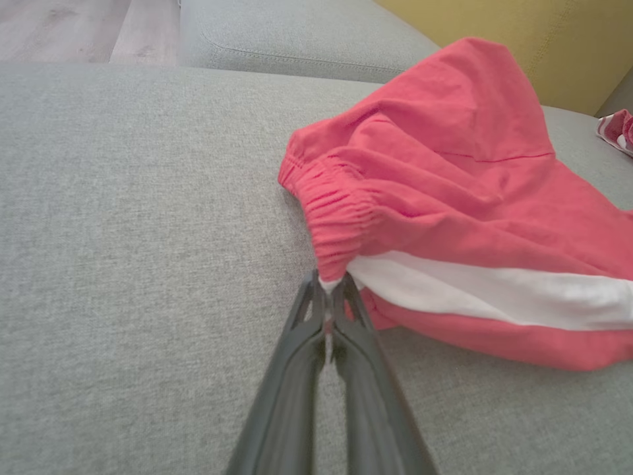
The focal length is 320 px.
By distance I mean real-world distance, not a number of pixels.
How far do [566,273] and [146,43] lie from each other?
1.68m

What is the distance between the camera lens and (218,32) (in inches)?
20.95

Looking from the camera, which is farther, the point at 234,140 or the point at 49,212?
the point at 234,140

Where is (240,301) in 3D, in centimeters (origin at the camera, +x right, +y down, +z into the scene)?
(-3.3, 2.8, 13.8)

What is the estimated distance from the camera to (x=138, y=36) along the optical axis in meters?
1.41

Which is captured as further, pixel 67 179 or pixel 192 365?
pixel 67 179

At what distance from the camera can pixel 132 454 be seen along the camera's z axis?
98mm

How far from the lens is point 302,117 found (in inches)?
10.30

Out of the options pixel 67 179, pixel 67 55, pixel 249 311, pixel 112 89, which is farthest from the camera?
pixel 67 55

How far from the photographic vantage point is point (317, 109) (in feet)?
0.91

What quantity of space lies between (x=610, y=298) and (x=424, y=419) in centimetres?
10.8

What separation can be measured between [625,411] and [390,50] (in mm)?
638

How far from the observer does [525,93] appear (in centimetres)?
21.7

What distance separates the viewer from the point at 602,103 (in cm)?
72.1

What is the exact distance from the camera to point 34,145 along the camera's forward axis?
0.19 m

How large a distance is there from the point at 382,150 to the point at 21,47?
63.45 inches

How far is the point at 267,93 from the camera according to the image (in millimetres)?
292

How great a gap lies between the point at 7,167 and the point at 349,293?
0.20 m

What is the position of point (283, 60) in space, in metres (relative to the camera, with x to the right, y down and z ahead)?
(-0.053, -0.284, 0.527)

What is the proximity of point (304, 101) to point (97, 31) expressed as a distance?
1592mm

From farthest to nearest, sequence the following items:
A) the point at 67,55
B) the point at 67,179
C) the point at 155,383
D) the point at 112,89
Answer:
1. the point at 67,55
2. the point at 112,89
3. the point at 67,179
4. the point at 155,383

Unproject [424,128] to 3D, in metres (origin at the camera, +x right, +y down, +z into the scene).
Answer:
(0.060, -0.060, 0.178)
